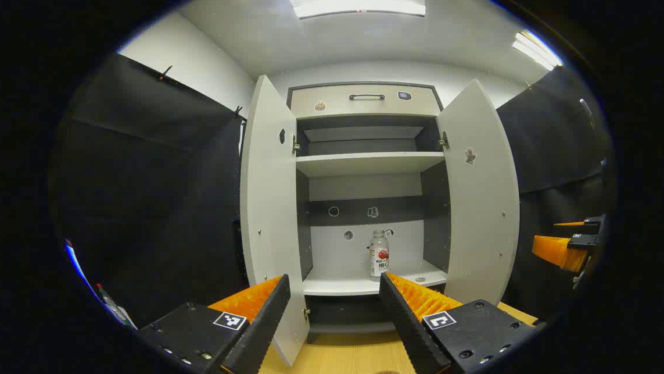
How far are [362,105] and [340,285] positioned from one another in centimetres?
62.8

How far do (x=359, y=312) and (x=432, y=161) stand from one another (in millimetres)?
686

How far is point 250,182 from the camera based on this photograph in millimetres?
250

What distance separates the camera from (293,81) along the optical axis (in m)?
1.660

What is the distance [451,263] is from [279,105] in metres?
0.666

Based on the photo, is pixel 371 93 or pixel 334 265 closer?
pixel 371 93

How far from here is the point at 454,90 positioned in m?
1.511

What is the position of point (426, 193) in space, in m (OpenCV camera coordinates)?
(0.368, 0.025, 0.668)

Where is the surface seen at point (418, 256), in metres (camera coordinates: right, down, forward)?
(0.370, 0.337, 0.693)

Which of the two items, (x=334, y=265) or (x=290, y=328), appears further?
(x=334, y=265)

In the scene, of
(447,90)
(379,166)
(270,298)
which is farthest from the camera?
(447,90)

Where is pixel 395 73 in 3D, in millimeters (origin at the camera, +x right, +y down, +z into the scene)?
(651, -1385, 1570)

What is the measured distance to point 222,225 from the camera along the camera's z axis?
0.902m

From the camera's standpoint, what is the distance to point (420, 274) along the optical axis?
0.523 meters

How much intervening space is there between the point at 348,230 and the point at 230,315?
0.675 metres

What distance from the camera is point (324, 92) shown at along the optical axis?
0.531 m

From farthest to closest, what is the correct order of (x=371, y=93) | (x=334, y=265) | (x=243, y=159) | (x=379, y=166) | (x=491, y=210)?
(x=334, y=265)
(x=379, y=166)
(x=371, y=93)
(x=491, y=210)
(x=243, y=159)

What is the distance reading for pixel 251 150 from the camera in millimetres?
257

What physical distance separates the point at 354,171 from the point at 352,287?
1.476 feet

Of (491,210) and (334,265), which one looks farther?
(334,265)

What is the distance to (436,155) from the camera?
0.485 m

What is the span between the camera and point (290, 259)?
397 millimetres

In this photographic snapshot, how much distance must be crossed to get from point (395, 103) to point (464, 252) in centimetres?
53.1
